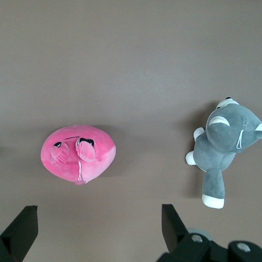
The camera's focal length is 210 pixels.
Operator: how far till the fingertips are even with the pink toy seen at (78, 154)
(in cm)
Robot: 27.8 cm or so.
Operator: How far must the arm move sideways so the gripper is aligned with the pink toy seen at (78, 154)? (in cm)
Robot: Roughly 6.1 cm left for the pink toy seen at (78, 154).
